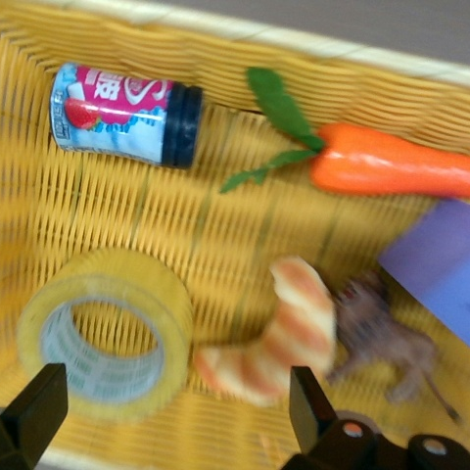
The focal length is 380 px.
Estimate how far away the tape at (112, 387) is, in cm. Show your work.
True size ≈ 11.0 cm
Edge pixels: (52, 278), (177, 391)
Size in the image = √((177 - 52)² + (391 - 278)²) = 169 px
Distance = focal length × true size / size in the image = 380 × 11.0 / 169 = 24.7 cm
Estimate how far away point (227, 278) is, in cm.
27.7
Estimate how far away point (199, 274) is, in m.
0.277
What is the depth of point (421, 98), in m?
0.188
